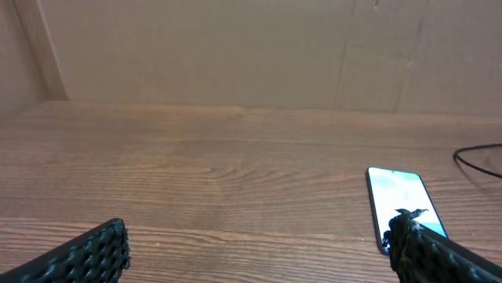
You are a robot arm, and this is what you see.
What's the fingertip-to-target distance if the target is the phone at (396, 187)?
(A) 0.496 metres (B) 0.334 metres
B
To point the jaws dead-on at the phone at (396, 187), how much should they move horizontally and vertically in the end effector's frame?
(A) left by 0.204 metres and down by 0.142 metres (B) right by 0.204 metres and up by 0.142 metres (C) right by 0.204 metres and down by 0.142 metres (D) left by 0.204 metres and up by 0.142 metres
C
